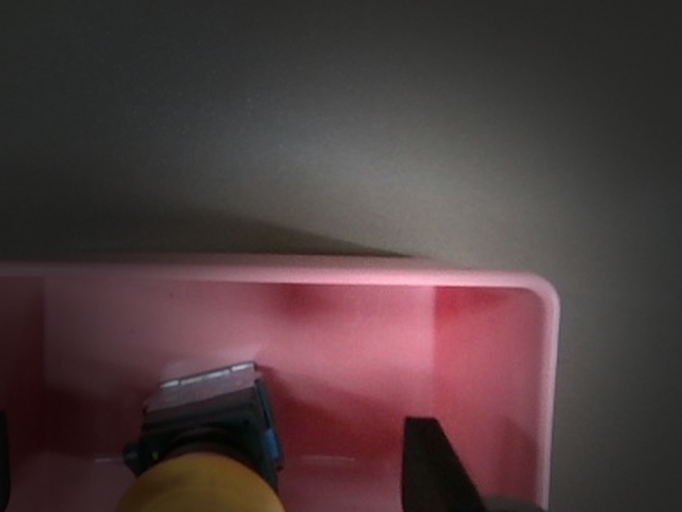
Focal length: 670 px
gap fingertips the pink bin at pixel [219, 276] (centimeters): 4.0
